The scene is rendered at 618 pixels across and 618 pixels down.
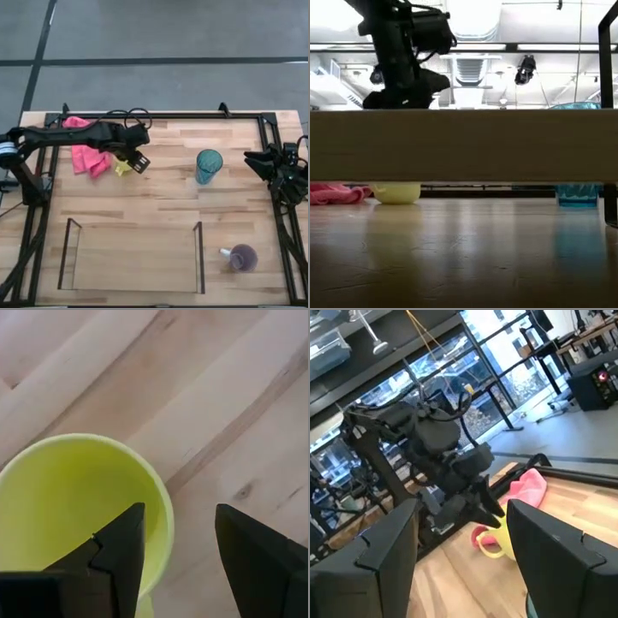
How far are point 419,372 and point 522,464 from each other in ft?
12.848

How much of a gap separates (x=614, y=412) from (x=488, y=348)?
2307mm

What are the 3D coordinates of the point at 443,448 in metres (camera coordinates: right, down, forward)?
(-0.030, -0.023, 0.409)

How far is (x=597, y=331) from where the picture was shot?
3075mm

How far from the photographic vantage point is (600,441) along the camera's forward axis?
278.7cm

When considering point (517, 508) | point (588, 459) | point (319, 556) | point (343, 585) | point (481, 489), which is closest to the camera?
point (343, 585)

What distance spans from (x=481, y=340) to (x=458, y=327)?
0.423m

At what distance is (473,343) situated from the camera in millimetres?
4496

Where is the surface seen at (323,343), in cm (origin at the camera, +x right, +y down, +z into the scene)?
(-196.1, -168.7, 371.3)

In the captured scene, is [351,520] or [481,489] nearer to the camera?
[481,489]

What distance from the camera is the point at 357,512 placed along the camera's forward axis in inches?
74.36

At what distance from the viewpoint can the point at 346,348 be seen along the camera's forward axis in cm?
403.8

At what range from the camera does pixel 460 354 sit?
4.481 meters

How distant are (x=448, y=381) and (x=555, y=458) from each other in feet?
7.666

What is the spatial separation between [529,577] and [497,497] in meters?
0.770

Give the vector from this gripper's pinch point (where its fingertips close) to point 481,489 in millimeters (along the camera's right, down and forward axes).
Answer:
(28, 27, 393)

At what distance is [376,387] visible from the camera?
14.256 feet

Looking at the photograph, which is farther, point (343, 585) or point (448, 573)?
point (448, 573)

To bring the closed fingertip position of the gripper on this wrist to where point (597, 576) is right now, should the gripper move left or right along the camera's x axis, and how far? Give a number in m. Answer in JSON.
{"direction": "right", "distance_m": 0.026}

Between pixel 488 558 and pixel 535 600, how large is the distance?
55.6 centimetres

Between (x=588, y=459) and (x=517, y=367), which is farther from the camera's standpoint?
(x=517, y=367)

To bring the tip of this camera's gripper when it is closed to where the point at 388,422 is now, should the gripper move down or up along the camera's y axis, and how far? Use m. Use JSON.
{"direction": "up", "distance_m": 0.087}

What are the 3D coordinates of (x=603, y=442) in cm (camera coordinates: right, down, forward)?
(131.8, -20.8, 273.5)

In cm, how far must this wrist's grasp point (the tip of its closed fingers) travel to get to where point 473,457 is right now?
33.8

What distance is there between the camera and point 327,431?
167.47 inches

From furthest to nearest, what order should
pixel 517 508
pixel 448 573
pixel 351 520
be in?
pixel 351 520
pixel 448 573
pixel 517 508

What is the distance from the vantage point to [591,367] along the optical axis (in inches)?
137.12
